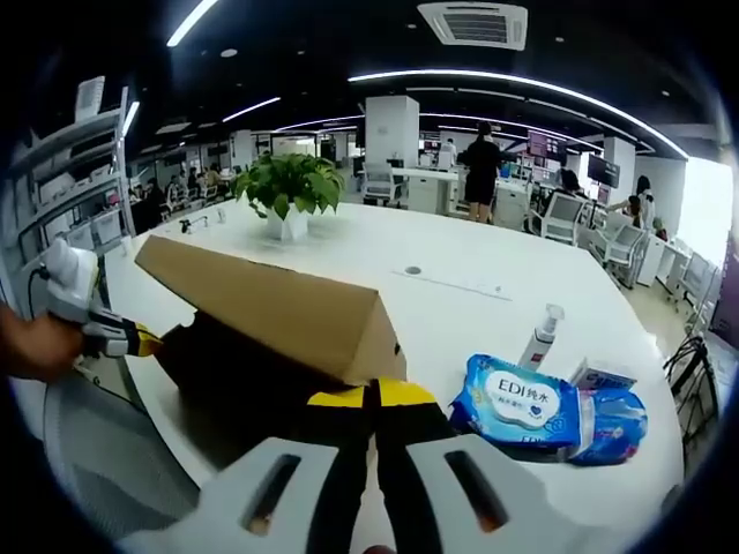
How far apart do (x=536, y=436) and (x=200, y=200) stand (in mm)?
6483

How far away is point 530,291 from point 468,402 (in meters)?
0.406

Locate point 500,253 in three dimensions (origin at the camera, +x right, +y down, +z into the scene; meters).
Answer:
(0.418, -0.063, 0.703)

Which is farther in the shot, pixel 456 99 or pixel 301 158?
pixel 456 99

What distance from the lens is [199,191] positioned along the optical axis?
479.8cm

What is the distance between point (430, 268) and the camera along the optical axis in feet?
1.988

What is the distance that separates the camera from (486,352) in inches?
13.60

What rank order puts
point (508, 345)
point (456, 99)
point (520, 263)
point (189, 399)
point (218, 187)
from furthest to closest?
point (218, 187), point (456, 99), point (520, 263), point (508, 345), point (189, 399)

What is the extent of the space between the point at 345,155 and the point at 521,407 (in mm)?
6260

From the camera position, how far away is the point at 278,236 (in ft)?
2.619

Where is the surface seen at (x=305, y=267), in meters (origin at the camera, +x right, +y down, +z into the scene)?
(-0.168, -0.015, 0.611)

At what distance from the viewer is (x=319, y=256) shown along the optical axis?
26.21 inches

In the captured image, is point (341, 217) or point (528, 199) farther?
point (528, 199)

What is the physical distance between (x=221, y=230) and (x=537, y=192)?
3.613m

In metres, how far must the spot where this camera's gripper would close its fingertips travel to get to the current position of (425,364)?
0.232

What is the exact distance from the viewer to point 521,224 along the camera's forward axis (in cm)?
261.2

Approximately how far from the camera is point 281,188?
665 mm

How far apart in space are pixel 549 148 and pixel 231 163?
7089mm

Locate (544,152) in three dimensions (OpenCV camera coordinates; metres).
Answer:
(2.224, -1.539, 2.242)

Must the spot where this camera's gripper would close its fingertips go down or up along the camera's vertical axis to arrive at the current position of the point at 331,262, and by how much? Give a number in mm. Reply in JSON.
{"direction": "up", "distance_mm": 83}

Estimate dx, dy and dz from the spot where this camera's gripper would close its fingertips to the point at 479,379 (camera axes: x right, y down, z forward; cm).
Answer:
(12.5, 7.7, 13.3)

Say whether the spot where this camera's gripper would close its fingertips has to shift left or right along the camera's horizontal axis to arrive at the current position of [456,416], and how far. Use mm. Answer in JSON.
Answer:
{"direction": "right", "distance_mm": 87}

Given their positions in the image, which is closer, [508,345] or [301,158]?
[508,345]

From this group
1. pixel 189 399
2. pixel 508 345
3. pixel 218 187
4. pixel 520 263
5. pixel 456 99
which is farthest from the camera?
pixel 218 187

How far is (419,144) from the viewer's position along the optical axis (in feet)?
18.114

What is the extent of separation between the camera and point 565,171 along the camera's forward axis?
5.633 feet

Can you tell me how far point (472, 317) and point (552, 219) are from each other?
238.5 cm
